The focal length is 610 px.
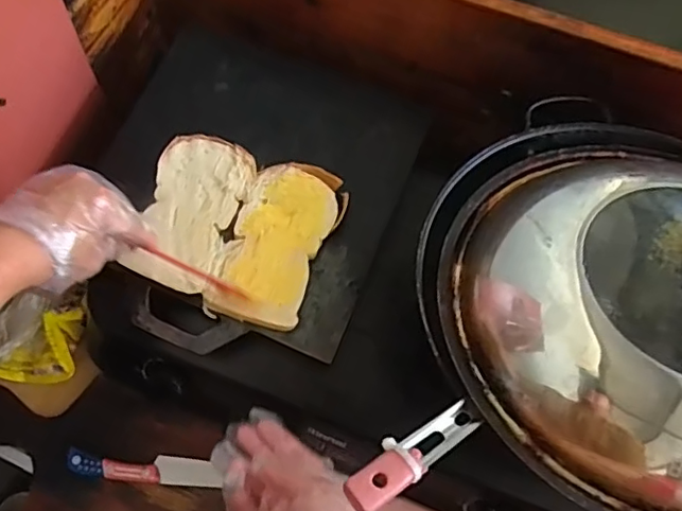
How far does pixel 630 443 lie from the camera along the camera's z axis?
0.47 meters

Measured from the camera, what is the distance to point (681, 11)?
1832mm

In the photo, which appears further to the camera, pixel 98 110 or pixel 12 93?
pixel 98 110

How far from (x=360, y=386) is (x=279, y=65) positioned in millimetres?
393

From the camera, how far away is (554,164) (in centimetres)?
56.9

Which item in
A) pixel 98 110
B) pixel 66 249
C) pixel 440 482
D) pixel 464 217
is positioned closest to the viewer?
pixel 66 249

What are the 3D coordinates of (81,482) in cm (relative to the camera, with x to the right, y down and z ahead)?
(-27.4, 24.0, 61.5)

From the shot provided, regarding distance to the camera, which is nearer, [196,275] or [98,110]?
[196,275]

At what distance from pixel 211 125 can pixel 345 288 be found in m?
0.22

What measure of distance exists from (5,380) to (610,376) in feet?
2.01

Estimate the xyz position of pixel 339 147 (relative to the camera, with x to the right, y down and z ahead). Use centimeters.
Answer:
(-0.3, -11.1, 62.9)

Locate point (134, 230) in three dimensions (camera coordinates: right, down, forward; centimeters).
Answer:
(-16.6, -2.0, 47.0)

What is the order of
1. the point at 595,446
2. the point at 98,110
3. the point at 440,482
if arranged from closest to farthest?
the point at 595,446
the point at 440,482
the point at 98,110

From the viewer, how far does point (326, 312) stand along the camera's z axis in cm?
56.7

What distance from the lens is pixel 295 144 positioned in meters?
0.63

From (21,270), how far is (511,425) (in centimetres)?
35.7

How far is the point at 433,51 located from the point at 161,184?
0.32 metres

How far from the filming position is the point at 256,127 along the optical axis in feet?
2.09

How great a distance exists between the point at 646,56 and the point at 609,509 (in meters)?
0.38

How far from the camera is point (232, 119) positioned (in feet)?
2.08

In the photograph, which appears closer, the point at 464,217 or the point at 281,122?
the point at 464,217

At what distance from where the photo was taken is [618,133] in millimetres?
577

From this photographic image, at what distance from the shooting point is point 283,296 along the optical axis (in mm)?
550
